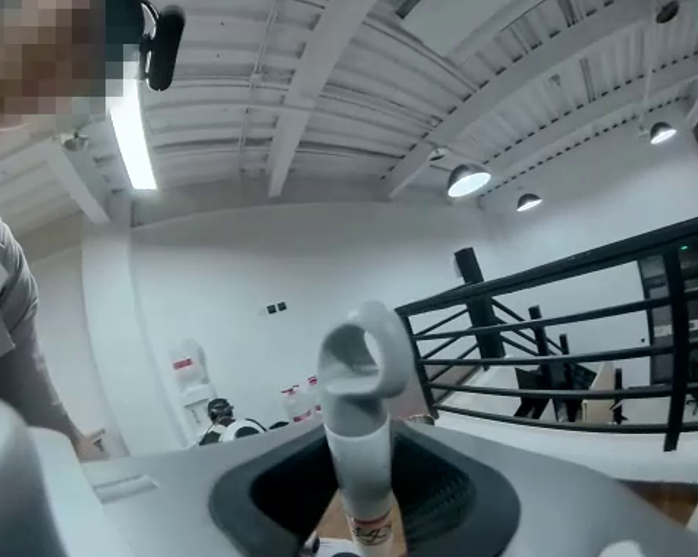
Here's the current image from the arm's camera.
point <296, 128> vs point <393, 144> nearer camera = Point <296, 128>
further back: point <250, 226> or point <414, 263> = Point <414, 263>
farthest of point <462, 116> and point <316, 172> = Point <316, 172>
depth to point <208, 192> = 2.34 metres
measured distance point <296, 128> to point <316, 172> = 1.14 metres
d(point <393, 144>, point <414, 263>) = 1.80 metres
